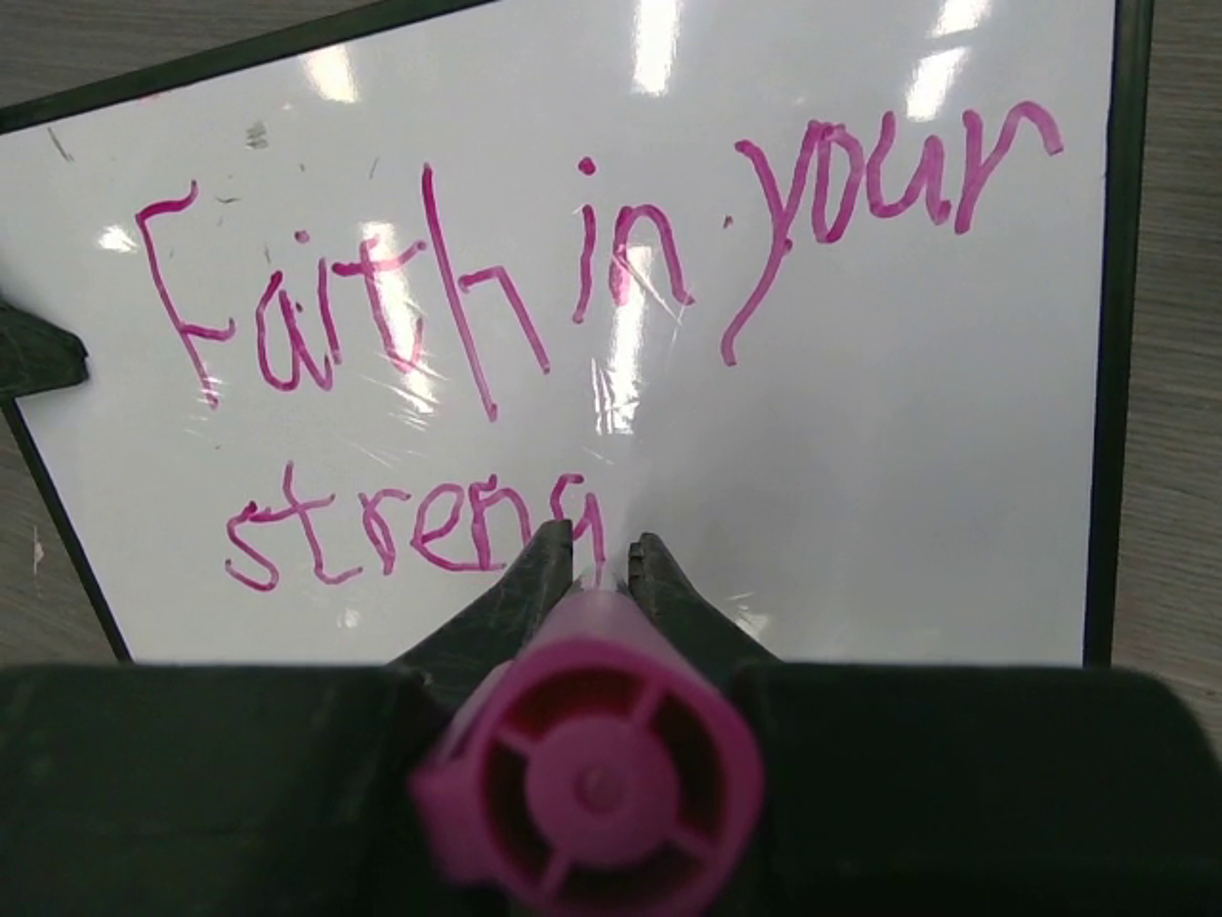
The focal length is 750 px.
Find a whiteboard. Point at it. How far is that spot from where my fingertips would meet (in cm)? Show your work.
Where the fingertips would meet: pixel (599, 548), depth ~ 14.9 cm
Whiteboard: pixel (728, 277), depth ~ 16.0 cm
Forward = object depth - fingertip depth = 16.0 - 14.9 = 1.1 cm
Right of the fingertips ~ 2.7 cm
Down from the fingertips ~ -5.6 cm
Total distance = sqrt(forward**2 + right**2 + down**2) = sqrt(1.1**2 + 2.7**2 + (-5.6)**2) = 6.3 cm
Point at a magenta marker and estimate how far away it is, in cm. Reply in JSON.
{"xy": [592, 784], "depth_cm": 4.8}
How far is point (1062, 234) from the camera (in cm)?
14.1
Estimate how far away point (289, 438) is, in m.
0.204
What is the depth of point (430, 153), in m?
0.166
